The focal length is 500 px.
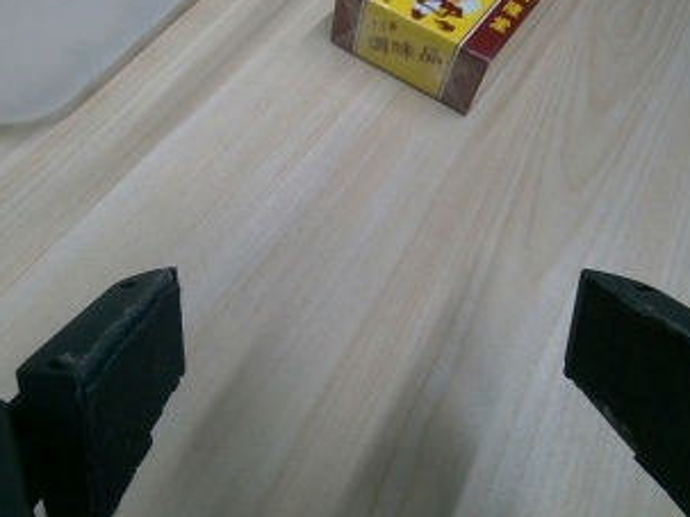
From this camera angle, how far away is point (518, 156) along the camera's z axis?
17.1 centimetres

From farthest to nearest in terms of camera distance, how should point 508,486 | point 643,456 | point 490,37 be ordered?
point 490,37, point 508,486, point 643,456

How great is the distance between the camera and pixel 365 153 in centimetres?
16.2

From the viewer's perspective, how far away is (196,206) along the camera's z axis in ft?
0.474

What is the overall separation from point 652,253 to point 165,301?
148 millimetres

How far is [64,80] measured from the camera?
156mm

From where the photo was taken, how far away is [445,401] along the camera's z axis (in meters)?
0.126

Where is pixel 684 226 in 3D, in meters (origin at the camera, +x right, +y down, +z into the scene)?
(0.112, -0.011, 0.166)

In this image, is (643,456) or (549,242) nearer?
(643,456)

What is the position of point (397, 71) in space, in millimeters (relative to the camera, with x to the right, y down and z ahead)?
(19, -67, 179)

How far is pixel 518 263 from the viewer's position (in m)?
0.149

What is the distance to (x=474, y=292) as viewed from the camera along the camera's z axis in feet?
0.468

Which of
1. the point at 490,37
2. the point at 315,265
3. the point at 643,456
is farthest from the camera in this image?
the point at 490,37

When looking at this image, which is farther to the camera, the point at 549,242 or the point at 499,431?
the point at 549,242

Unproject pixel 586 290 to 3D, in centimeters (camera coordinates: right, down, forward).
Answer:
(4.4, 0.6, 9.1)

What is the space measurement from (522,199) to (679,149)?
0.072 meters

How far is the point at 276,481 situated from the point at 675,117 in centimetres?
19.4

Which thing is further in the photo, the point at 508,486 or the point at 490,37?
the point at 490,37

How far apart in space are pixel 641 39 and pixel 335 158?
0.498ft

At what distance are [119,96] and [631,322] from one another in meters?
0.158

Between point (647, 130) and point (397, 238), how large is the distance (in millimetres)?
112

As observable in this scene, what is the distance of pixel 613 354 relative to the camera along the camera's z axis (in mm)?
84

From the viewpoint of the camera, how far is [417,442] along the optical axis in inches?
4.74
